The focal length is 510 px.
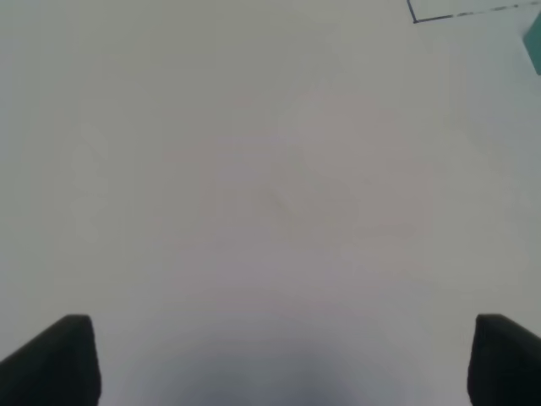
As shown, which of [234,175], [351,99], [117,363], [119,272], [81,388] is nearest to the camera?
[81,388]

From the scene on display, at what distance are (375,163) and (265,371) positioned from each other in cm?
18.1

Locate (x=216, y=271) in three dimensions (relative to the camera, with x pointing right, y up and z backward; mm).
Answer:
(-43, -48, -374)

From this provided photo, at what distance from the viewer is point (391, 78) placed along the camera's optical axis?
444 millimetres

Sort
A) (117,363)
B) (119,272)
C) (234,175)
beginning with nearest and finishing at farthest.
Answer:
(117,363)
(119,272)
(234,175)

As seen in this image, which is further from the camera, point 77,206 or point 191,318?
point 77,206

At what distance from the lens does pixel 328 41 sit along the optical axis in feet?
1.508

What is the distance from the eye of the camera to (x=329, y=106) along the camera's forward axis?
432 mm

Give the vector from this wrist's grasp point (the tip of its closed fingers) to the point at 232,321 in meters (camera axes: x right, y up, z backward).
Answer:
(-0.034, -0.051, -0.236)

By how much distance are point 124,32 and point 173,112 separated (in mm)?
97

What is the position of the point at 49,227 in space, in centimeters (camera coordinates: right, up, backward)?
(-16.9, -1.6, -38.6)

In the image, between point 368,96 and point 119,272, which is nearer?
point 119,272

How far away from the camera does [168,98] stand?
434 mm

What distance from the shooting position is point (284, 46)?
457mm

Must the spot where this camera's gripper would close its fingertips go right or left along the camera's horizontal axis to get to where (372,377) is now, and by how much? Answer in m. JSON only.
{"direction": "right", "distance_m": 0.061}

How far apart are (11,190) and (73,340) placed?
0.335m

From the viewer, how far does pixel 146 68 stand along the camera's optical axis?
44.5 cm

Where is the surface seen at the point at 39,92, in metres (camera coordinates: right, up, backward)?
(-0.198, 0.095, -0.434)

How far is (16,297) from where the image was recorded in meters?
0.365

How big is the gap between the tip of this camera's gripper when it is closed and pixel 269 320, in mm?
241

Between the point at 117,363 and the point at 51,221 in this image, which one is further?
the point at 51,221

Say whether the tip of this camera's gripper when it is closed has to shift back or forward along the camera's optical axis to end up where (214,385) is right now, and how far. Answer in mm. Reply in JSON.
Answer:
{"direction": "forward", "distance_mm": 219}

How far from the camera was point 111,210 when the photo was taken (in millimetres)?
392

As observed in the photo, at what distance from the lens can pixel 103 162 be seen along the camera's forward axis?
40.9 centimetres

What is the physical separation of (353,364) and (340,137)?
17.9cm

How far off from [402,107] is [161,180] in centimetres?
20.8

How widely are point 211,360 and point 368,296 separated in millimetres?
118
